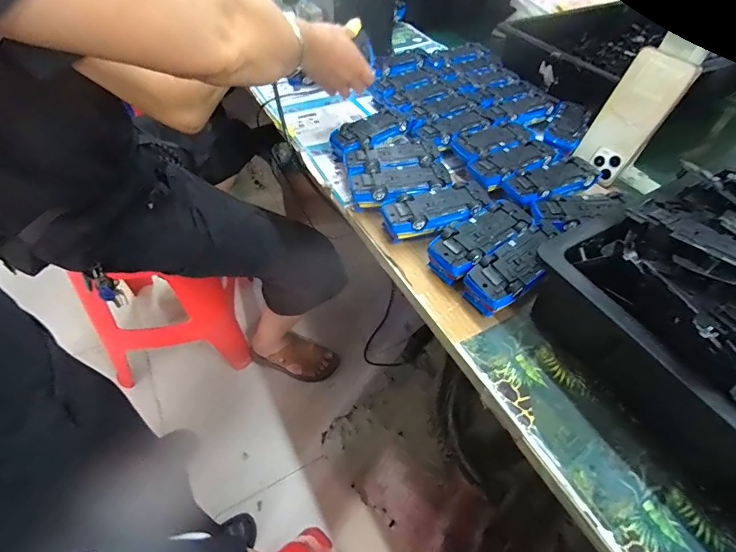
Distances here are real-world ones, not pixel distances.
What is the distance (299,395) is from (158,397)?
38.3 centimetres

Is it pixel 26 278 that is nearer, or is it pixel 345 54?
pixel 345 54

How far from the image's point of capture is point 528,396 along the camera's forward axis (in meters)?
0.36

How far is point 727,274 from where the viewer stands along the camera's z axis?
30.5cm

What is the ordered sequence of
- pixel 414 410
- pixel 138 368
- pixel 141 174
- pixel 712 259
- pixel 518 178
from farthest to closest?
pixel 138 368
pixel 414 410
pixel 141 174
pixel 518 178
pixel 712 259

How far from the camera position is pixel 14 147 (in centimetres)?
50.7

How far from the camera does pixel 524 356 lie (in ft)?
1.26

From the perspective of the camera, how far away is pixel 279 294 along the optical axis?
0.86m

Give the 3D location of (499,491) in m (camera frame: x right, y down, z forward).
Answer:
(0.221, 0.361, 0.647)

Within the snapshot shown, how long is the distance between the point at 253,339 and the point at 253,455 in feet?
0.99

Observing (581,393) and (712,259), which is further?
(581,393)

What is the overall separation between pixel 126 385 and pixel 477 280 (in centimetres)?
104.1

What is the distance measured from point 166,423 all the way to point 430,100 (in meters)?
1.00

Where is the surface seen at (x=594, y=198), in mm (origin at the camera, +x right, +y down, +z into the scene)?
(282, -96, 480)

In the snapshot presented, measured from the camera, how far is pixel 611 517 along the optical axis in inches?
11.87

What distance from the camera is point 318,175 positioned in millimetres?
553

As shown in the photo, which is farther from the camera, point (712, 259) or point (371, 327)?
point (371, 327)

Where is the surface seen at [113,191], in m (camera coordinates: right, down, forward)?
(-0.430, -0.143, 0.651)

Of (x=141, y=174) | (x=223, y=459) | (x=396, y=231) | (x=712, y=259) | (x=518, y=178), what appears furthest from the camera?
(x=223, y=459)

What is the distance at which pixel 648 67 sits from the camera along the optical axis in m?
0.50

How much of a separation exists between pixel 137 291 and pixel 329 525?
0.94 m

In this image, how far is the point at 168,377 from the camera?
1108mm

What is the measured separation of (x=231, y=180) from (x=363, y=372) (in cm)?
68.2
